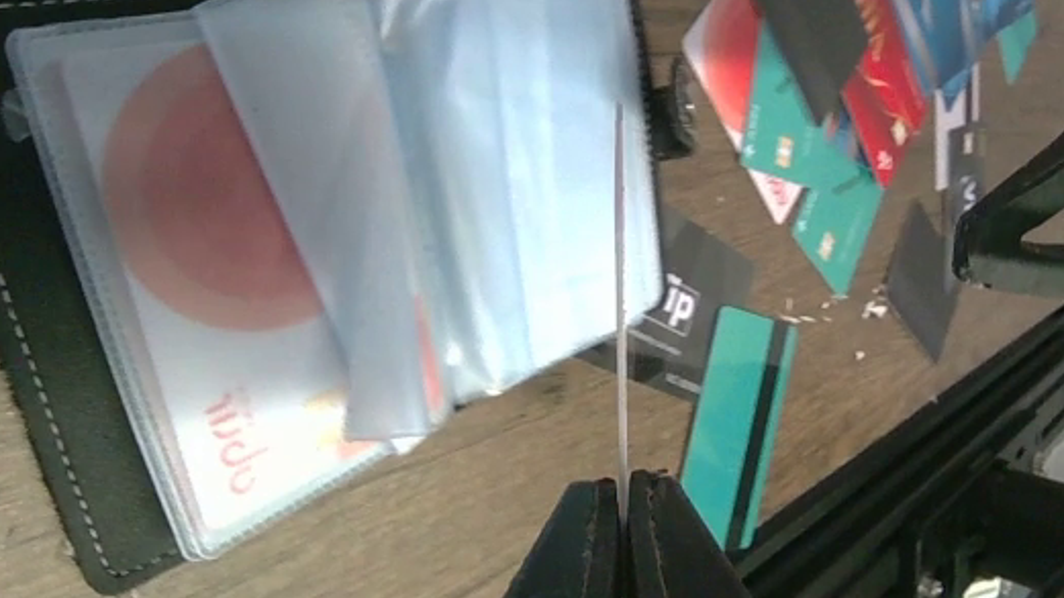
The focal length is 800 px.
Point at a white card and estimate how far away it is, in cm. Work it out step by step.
Pixel: (205, 250)
Edges: (72, 27), (288, 507)
Span in pixels = √((288 - 72)² + (507 - 27)²) = 526 px
Actual span ≈ 9.3 cm
Distance = focal length × actual span / span in pixels = 800 × 9.3 / 526 = 14.1 cm
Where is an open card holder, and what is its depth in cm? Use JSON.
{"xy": [82, 515], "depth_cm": 13.8}
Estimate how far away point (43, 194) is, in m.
0.128
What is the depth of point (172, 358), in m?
0.137
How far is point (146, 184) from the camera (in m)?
0.131
